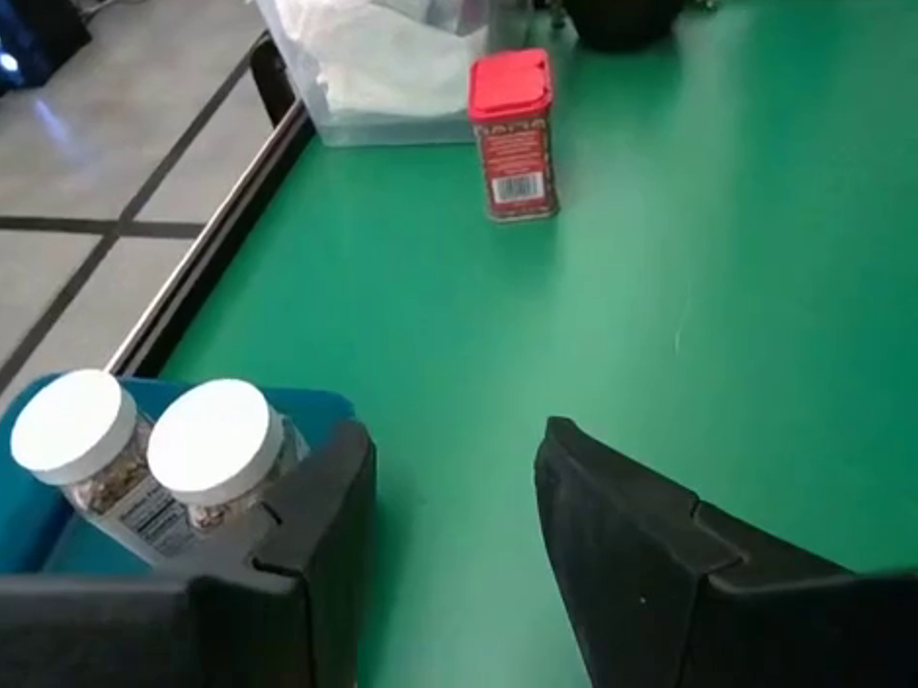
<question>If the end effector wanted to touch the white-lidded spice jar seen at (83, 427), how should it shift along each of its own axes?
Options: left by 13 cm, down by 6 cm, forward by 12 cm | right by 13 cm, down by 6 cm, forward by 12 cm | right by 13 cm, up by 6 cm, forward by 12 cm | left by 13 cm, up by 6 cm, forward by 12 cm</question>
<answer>left by 13 cm, down by 6 cm, forward by 12 cm</answer>
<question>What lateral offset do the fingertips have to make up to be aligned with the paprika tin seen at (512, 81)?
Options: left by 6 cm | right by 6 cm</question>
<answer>right by 6 cm</answer>
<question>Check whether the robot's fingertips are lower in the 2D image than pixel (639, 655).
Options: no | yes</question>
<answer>no</answer>
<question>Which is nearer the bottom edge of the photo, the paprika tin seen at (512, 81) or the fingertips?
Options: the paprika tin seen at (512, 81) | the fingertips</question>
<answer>the fingertips</answer>
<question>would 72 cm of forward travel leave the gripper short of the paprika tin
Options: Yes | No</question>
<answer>No</answer>
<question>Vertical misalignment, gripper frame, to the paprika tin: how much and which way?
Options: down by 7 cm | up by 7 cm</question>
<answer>up by 7 cm</answer>
